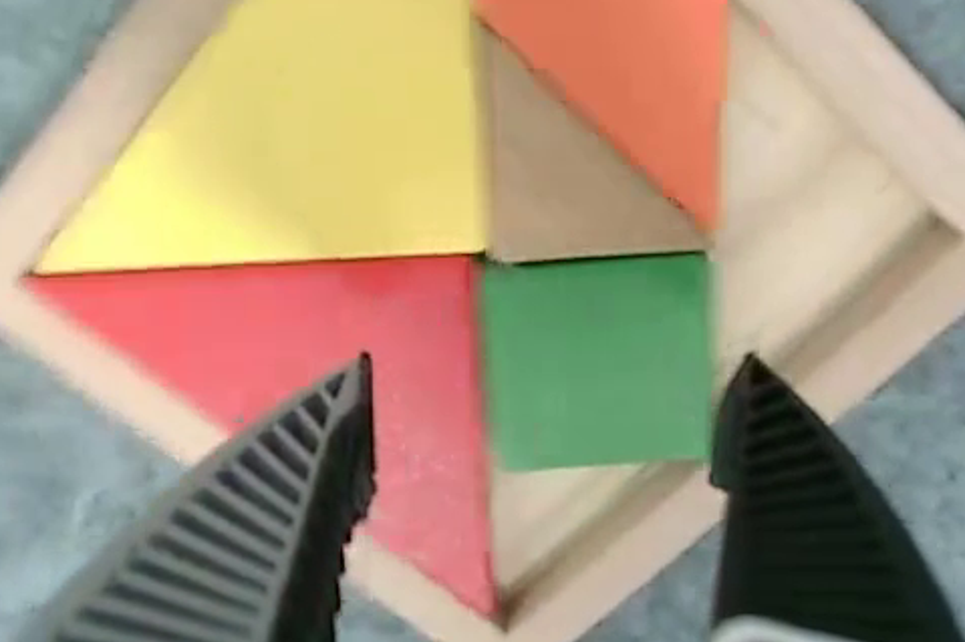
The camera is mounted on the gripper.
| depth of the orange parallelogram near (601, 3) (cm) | 12.8 |
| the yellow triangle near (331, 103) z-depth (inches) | 5.3 |
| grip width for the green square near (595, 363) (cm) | 3.7 |
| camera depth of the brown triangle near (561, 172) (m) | 0.137 |
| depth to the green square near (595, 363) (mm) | 148 |
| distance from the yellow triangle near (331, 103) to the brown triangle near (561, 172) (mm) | 36 |
